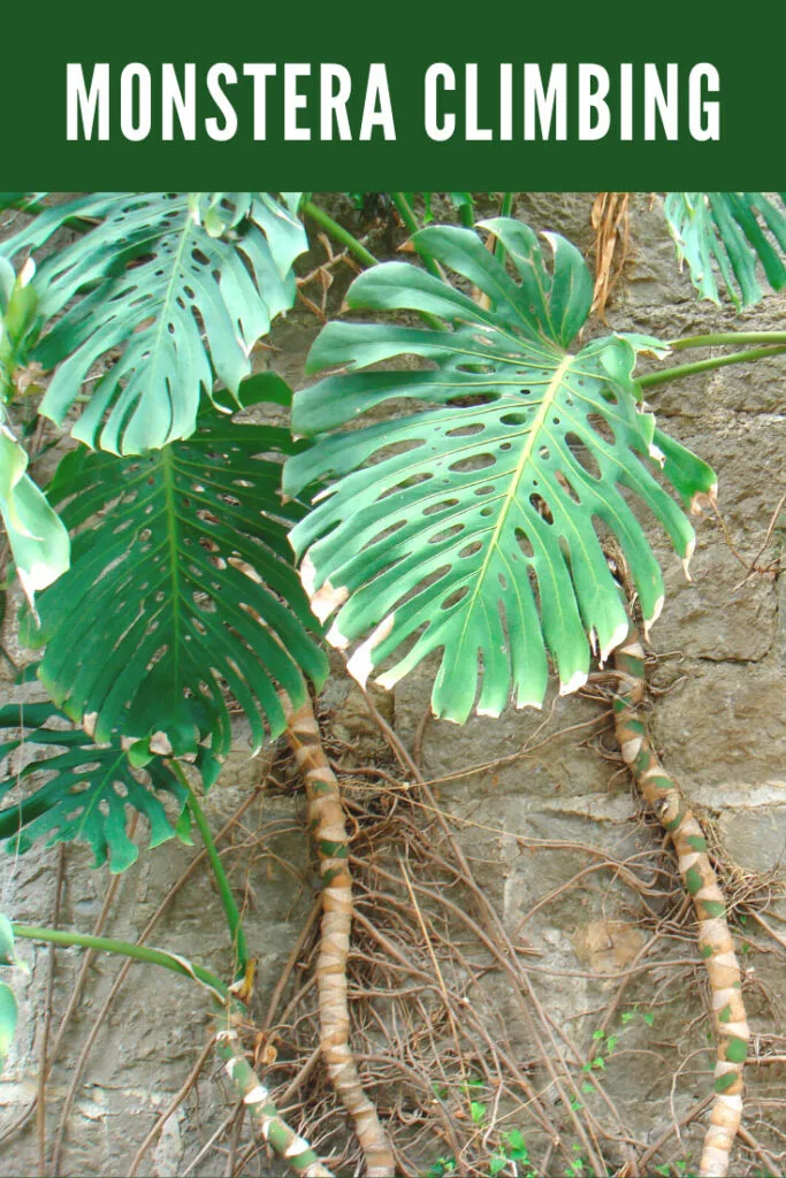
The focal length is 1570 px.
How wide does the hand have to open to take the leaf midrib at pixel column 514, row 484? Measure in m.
0.01 metres
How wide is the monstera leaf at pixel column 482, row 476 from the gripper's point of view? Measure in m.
0.59 metres
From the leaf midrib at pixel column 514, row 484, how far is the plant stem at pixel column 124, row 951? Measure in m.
0.79 metres
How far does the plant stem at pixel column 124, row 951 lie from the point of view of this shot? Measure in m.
2.04 metres
